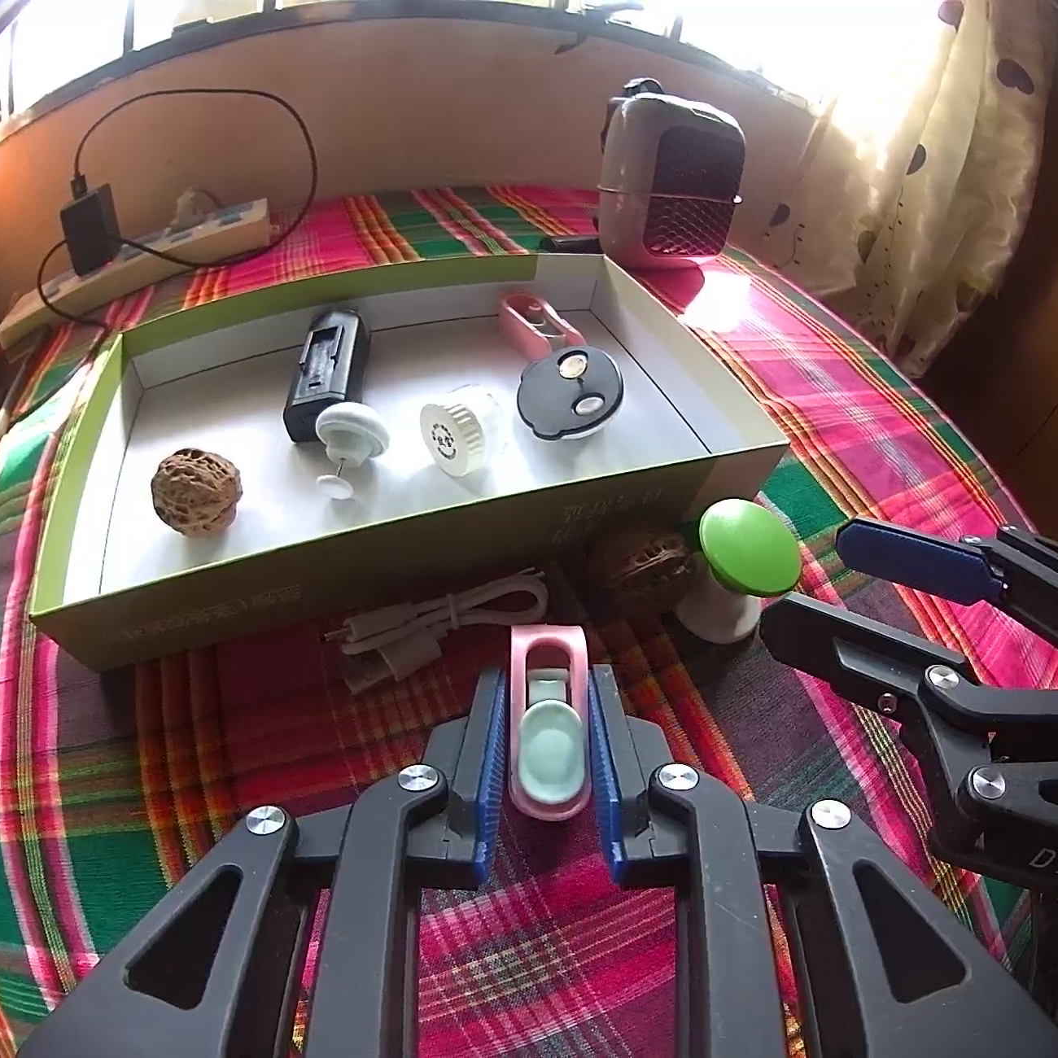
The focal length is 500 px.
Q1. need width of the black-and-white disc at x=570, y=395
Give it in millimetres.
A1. Roughly 41 millimetres.

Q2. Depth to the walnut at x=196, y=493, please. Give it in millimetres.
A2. It's roughly 120 millimetres from the lens.

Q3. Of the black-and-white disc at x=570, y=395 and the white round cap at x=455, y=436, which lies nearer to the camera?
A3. The white round cap is closest.

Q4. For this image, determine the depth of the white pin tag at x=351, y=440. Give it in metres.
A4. About 0.149 metres.

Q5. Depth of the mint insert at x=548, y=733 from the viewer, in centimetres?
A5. Somewhere near 10.3 centimetres.

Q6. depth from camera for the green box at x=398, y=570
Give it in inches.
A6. Somewhere near 5.0 inches.

